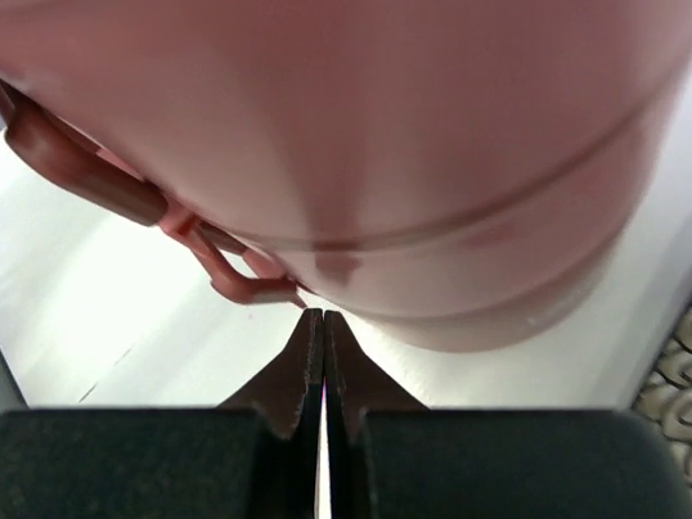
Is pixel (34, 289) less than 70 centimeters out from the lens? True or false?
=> True
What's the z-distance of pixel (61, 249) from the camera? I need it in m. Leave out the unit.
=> 0.366
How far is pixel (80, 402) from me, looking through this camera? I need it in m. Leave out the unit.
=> 0.314
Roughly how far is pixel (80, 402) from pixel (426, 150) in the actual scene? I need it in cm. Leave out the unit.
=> 31.7
